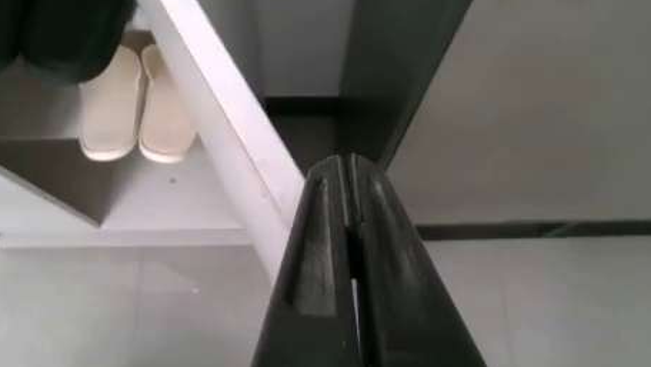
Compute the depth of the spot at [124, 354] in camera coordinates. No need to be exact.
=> I'd estimate 959 millimeters.
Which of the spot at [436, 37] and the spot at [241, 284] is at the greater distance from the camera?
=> The spot at [241, 284] is further.
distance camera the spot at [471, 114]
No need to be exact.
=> Estimated at 462 millimeters.
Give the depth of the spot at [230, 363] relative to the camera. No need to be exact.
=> Close to 962 millimeters.
